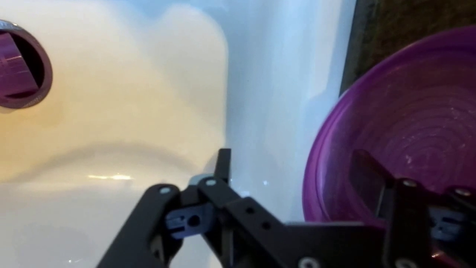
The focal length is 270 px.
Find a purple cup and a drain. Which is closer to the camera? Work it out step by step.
Purple cup: pixel (402, 116), depth ≈ 18.6 cm
Drain: pixel (25, 64), depth ≈ 34.5 cm
Comparison: 18.6 < 34.5
Closer: purple cup
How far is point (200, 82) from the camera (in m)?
0.39
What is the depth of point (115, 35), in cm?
35.8
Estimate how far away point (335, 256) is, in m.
0.08
